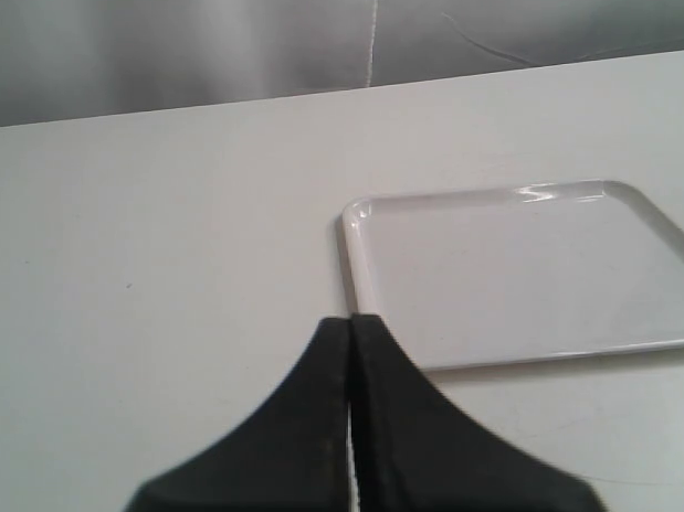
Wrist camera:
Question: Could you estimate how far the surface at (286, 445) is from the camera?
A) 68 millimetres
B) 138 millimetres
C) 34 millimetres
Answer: A

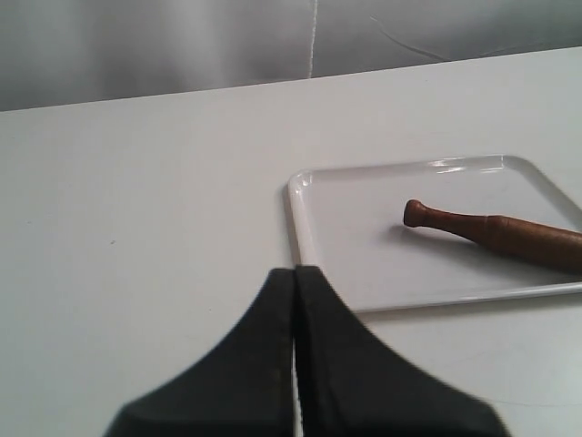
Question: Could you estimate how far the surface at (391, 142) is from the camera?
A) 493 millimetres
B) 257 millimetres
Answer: A

